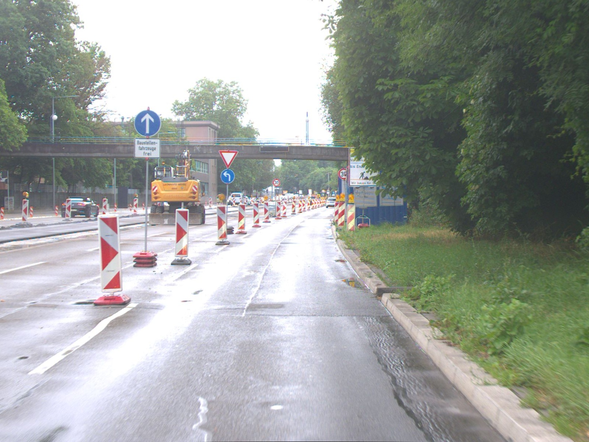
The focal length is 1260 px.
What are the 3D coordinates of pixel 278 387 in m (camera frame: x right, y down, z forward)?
(-0.12, 1.32, 10.04)

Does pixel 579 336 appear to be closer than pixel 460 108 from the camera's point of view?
Yes

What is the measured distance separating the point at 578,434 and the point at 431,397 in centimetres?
247

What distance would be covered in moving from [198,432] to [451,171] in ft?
66.4

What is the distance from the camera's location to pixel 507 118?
2221 centimetres

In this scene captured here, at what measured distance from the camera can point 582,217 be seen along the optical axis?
30637mm

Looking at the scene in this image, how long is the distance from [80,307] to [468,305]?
5.69 meters

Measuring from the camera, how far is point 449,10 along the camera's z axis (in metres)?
18.3

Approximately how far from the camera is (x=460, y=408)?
922cm

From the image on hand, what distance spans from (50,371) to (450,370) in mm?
3470

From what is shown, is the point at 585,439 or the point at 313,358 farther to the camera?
the point at 313,358

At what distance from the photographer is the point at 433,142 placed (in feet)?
92.0

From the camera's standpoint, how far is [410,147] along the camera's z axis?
3116 centimetres

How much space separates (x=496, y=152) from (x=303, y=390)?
13.1 meters

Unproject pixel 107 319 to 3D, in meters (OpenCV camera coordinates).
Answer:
(-2.26, 1.18, 15.27)

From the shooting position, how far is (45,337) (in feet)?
44.1

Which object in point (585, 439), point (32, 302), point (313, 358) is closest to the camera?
point (585, 439)

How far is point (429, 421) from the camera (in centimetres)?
861

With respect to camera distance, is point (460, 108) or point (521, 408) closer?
point (521, 408)

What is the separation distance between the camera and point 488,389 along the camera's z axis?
918 cm

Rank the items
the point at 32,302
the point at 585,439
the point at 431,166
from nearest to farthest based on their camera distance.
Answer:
the point at 585,439 → the point at 32,302 → the point at 431,166

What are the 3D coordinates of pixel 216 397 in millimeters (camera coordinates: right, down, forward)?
(-591, 1336, 9599)

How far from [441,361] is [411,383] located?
1273mm
